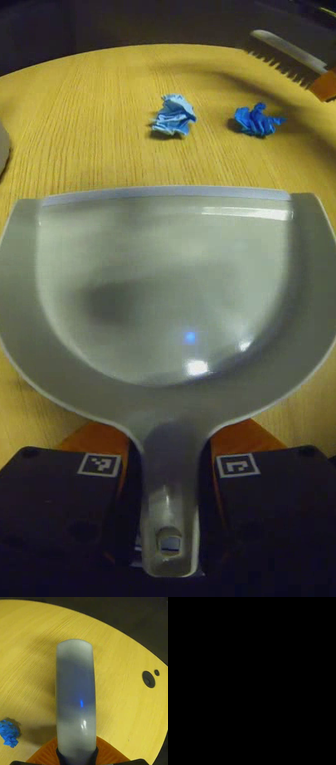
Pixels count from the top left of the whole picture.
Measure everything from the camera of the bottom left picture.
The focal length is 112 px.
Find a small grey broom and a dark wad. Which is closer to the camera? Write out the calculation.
Small grey broom: at (74, 698), depth ≈ 9.5 cm
Dark wad: at (7, 732), depth ≈ 13.8 cm
Depths: 9.5 < 13.8
Closer: small grey broom
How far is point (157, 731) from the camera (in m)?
0.236
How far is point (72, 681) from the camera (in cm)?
9.7
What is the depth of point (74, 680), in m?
0.097
